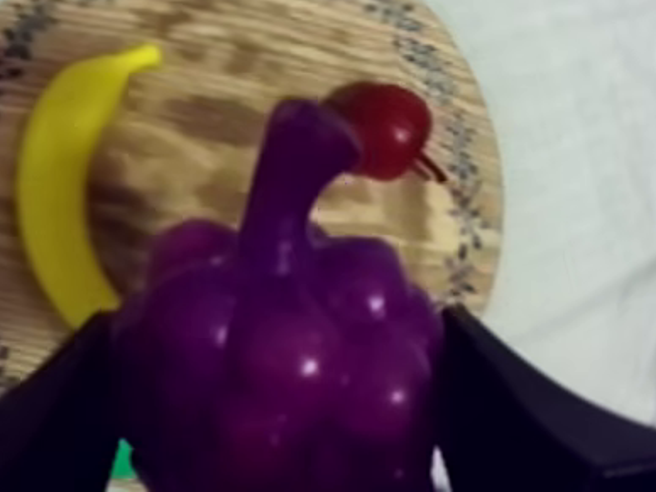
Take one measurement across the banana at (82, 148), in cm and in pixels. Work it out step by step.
Physical span: about 12.2 cm
Edge pixels: (55, 305), (98, 58)
Span in pixels = sqrt((98 - 55)^2 + (305 - 58)^2) = 251 px
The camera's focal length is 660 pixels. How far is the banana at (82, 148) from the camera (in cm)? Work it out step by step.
Distance = focal length * physical span / span in pixels = 660 * 12.2 / 251 = 32.1 cm
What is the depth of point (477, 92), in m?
0.36
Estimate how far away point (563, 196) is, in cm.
39.5
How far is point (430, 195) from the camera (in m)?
0.37
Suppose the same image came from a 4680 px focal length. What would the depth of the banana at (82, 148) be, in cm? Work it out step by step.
Distance = focal length * physical span / span in pixels = 4680 * 12.2 / 251 = 227.5 cm
